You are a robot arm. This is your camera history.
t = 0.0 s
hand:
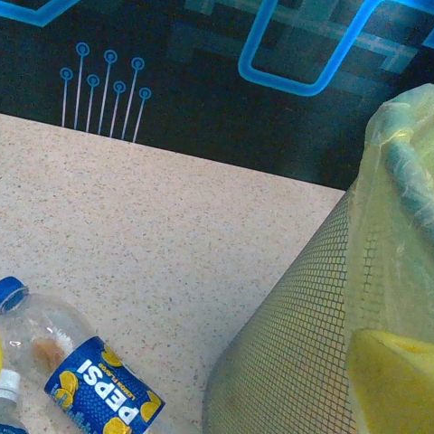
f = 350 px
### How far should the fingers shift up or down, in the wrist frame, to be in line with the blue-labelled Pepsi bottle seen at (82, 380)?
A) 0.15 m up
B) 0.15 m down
B

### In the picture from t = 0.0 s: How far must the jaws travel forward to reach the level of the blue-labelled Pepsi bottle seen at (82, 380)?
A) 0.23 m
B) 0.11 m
B

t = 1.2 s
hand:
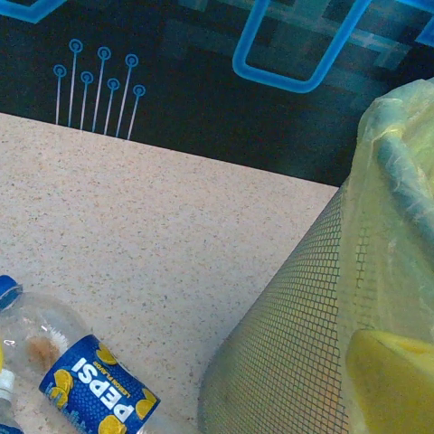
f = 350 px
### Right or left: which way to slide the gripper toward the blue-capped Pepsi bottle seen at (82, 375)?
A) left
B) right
A

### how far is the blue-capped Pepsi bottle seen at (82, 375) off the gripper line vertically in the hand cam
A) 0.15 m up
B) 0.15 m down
B

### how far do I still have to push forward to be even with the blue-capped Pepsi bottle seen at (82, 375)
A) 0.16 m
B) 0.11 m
B

